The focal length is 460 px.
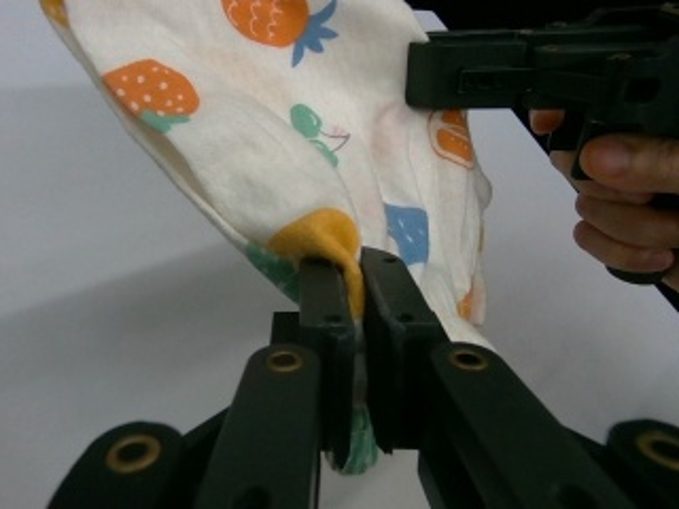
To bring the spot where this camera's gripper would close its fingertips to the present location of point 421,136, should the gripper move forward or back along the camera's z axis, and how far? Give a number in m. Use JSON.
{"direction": "forward", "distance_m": 0.062}

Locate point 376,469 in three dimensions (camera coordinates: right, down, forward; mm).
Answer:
(19, 113, 242)

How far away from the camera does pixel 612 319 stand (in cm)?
44.1

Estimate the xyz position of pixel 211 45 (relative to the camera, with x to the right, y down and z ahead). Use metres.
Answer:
(-0.033, -0.054, 0.117)

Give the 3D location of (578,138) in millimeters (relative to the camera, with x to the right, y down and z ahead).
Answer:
(100, -49, 199)

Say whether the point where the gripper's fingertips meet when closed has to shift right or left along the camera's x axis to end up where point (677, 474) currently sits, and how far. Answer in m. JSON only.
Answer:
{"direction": "right", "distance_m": 0.035}

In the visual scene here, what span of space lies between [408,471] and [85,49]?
0.801 feet

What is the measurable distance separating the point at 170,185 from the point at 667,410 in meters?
0.447

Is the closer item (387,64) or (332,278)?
(332,278)

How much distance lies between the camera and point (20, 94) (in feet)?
0.789

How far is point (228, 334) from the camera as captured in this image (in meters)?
0.236

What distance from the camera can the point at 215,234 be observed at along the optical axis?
0.857 feet

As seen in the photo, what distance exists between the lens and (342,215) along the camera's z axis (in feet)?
0.352

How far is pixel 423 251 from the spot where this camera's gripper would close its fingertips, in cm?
5.6

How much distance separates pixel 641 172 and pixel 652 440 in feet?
0.471

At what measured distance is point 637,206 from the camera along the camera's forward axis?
20.2 cm

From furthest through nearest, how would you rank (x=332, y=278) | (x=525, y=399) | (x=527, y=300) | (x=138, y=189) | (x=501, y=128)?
(x=501, y=128) → (x=527, y=300) → (x=138, y=189) → (x=332, y=278) → (x=525, y=399)

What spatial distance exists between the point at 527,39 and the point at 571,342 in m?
0.285

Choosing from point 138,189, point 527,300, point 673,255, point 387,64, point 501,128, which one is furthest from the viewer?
point 501,128

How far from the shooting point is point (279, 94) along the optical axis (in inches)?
5.25

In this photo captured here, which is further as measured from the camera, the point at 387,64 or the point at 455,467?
the point at 387,64

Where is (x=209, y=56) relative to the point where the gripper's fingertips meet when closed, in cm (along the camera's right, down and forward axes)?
(-3.7, -5.8, 0.4)

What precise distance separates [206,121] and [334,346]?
57mm

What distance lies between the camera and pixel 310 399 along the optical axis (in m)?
0.061

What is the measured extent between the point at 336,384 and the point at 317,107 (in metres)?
0.095

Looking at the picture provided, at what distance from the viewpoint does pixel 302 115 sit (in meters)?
0.138

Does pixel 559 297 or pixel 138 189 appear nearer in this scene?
pixel 138 189
